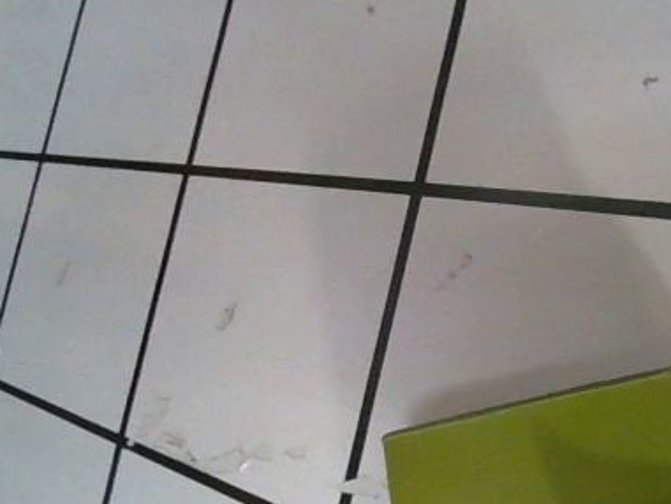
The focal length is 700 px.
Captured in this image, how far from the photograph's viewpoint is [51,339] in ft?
0.939

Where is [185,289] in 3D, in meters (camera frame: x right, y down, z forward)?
(-0.051, 0.013, 0.245)

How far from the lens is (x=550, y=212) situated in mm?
171

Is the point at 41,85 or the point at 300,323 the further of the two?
the point at 41,85

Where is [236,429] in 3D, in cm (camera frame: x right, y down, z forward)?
(-3.1, 5.5, 21.7)

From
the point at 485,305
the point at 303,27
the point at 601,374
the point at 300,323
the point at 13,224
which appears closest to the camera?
the point at 601,374

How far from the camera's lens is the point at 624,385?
135 mm

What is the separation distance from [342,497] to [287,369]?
42mm

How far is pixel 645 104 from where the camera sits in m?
0.163

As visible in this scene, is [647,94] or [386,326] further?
[386,326]

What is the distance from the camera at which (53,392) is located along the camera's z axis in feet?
0.912

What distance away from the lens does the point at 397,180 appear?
20.1 centimetres

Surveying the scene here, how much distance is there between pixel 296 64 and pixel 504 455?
148mm

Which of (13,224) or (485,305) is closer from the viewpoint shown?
(485,305)

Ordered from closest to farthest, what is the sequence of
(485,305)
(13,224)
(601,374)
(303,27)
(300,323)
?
(601,374) → (485,305) → (300,323) → (303,27) → (13,224)

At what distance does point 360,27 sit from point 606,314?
12.1cm

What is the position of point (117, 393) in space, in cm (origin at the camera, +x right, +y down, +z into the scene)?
(-7.9, 5.2, 25.5)

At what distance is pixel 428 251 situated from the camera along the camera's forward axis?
19.0 centimetres

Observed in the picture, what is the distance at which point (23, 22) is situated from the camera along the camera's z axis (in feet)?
1.174

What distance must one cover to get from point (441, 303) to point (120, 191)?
15.2cm

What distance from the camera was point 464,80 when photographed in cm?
19.5

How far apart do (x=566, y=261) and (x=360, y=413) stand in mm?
70

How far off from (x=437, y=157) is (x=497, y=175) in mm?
20
